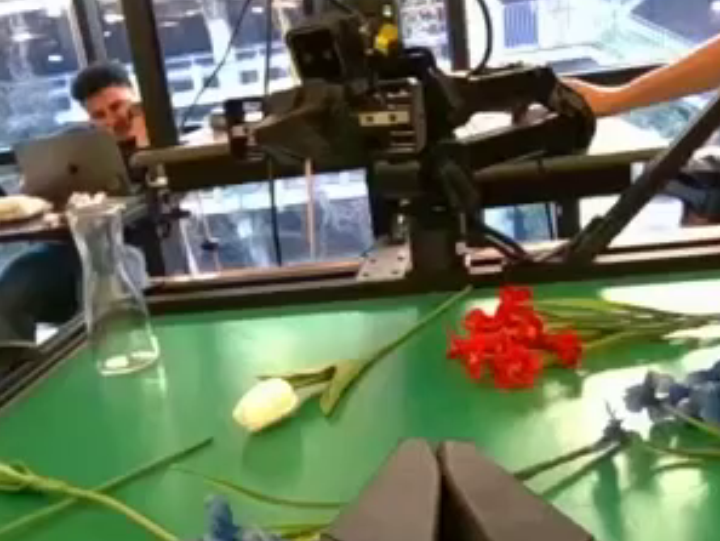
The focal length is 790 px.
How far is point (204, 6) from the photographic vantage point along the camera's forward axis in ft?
10.98

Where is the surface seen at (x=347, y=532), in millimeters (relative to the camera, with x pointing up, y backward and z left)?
(-25, -74, 1)

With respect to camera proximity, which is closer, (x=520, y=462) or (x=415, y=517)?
(x=415, y=517)

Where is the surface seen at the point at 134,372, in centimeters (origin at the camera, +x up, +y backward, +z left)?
(-9.0, -68.3, 19.7)

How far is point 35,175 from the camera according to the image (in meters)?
2.42

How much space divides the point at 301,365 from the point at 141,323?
6.19 inches

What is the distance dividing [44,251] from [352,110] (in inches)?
85.49

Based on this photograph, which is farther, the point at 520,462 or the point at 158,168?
the point at 158,168

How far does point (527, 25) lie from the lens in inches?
135.36

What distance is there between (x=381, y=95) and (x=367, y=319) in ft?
0.69

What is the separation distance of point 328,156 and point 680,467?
36.2 centimetres

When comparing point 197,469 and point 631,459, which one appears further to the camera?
point 197,469

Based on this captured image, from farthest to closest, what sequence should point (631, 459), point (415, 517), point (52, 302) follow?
point (52, 302) → point (631, 459) → point (415, 517)

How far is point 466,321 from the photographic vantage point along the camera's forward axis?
64.6 cm

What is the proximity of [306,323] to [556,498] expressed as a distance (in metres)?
0.38

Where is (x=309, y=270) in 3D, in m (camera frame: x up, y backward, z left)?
(-0.002, -0.892, 0.057)

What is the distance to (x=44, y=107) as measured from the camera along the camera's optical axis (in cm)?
348.9

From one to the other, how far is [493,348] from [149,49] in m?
0.84

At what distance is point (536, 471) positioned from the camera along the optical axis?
0.44 meters

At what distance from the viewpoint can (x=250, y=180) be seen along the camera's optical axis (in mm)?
1188

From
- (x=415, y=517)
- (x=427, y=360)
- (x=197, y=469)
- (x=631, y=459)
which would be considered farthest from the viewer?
(x=427, y=360)

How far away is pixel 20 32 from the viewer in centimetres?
342.0

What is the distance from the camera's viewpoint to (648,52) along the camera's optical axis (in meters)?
3.39
